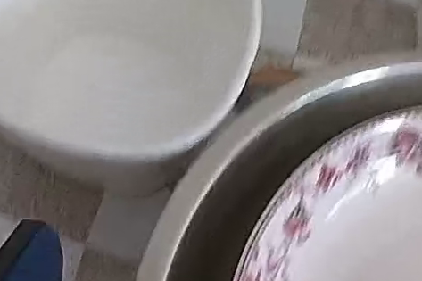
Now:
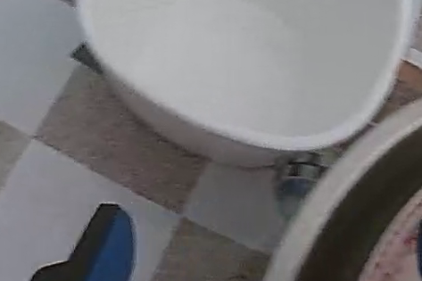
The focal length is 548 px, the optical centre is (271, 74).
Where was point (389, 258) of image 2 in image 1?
[270, 248]
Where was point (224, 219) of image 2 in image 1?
[127, 244]
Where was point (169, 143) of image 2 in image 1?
[68, 180]
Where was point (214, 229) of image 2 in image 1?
[119, 254]
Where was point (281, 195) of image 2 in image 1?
hidden
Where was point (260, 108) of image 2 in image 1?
[151, 135]
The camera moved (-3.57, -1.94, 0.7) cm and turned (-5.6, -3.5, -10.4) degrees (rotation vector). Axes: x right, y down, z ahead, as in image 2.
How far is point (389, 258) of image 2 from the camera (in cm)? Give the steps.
Same point in image 1: (270, 248)
Lens distortion: too large to triangulate
Depth by eye ≈ 15.9 cm
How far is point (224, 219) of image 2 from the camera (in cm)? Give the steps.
Same point in image 1: (127, 244)
Lens distortion: too large to triangulate
Depth by eye ≈ 20.7 cm
